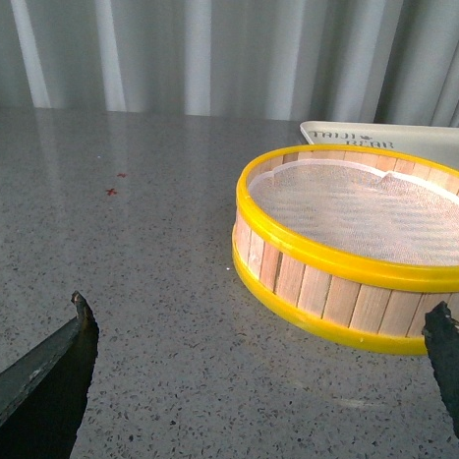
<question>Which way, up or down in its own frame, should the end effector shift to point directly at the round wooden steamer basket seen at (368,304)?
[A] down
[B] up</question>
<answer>[A]</answer>
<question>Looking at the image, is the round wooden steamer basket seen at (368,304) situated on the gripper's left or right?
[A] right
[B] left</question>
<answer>[A]</answer>
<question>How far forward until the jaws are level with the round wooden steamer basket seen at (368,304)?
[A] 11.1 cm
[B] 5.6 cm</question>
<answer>[A]</answer>
